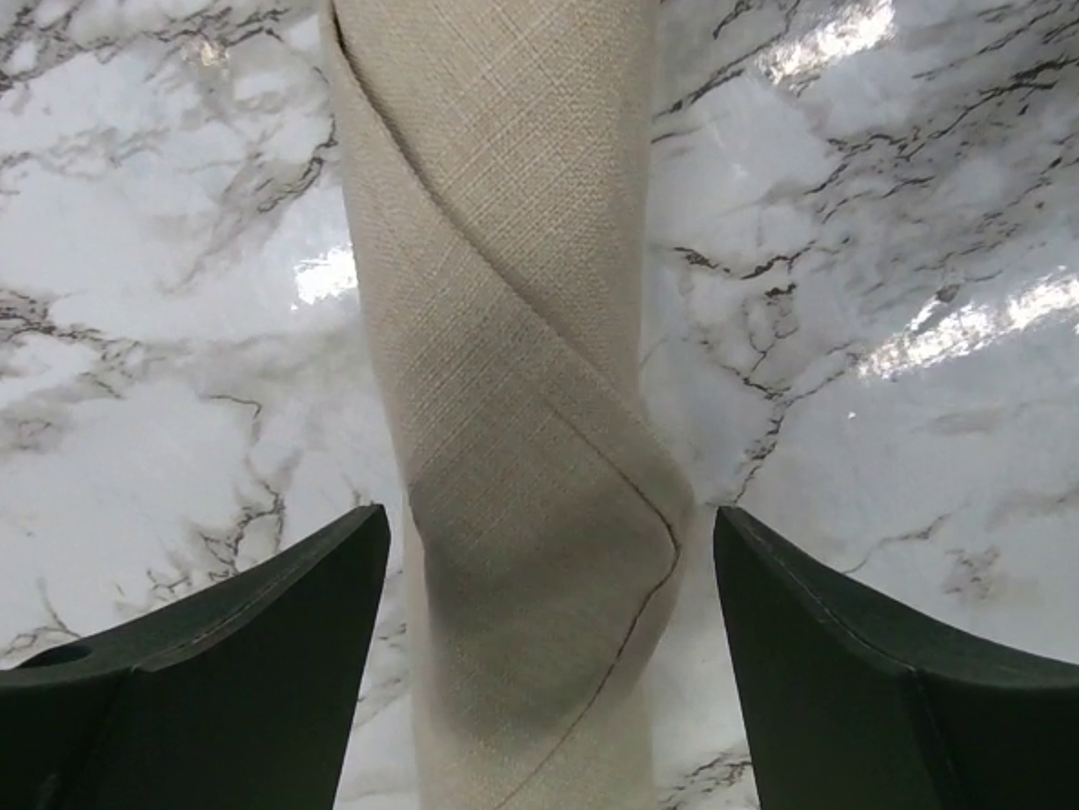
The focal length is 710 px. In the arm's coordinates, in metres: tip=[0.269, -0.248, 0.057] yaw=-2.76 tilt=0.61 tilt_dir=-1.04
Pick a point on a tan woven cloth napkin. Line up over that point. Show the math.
Tan woven cloth napkin: at (492, 106)
Spot straight below the gripper: (549, 524)
Error right in the picture ≈ -0.006 m
Error up in the picture ≈ 0.079 m
Picture right, in the arm's axes = (cos(yaw), sin(yaw)) = (cos(-2.76), sin(-2.76)) = (-0.928, -0.372)
Picture up, in the arm's axes = (-sin(yaw), cos(yaw)) = (0.372, -0.928)
Move = error right · picture right + error up · picture up = -0.006 · (-0.928, -0.372) + 0.079 · (0.372, -0.928) = (0.035, -0.071) m
Target = tip + move = (0.269, -0.248) + (0.035, -0.071) = (0.304, -0.319) m
Distance to move = √(0.035² + (-0.071)²) = 0.079 m
Already lined up (within 0.02 m)? 0.079 ≥ 0.02, so no
